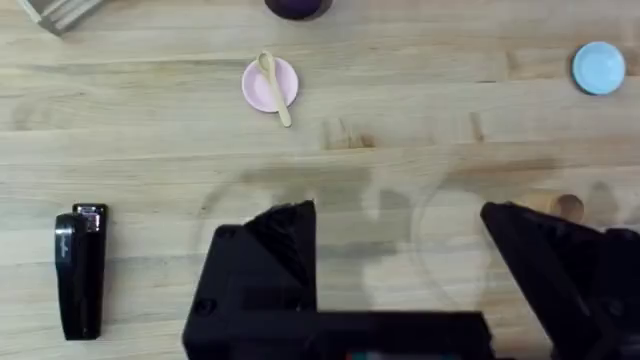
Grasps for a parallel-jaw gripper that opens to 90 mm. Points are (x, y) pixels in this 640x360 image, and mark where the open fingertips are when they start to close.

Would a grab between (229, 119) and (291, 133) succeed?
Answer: No

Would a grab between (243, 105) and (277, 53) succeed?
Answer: Yes

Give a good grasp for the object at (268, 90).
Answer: [[241, 96], [302, 81]]

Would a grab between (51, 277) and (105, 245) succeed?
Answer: Yes

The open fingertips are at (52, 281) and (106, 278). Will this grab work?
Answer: Yes

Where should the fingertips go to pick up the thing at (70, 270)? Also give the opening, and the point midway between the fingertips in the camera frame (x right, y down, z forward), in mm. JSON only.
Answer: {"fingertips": [[51, 262], [106, 273]], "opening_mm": 71, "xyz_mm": [-309, 110, 473]}

